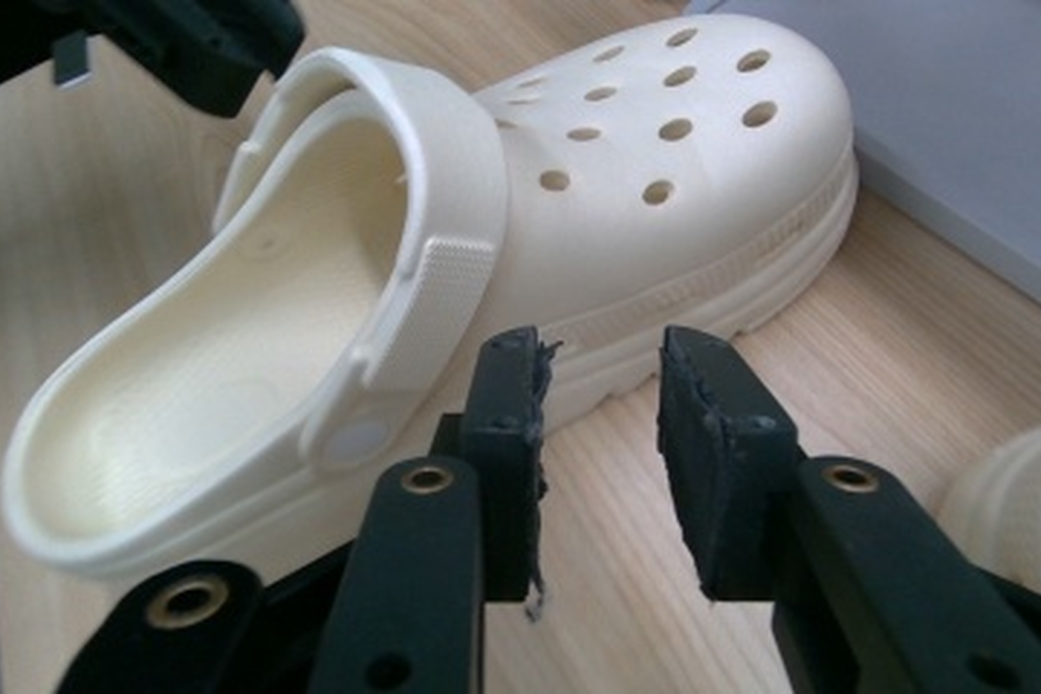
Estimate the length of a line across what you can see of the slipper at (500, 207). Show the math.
True size ≈ 24.2 cm
Edges: (7, 466), (808, 46)
Apparent size = √((808 - 7)² + (466 - 46)²) = 904 px
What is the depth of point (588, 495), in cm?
18.7
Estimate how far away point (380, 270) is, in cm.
19.1
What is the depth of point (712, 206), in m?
0.157
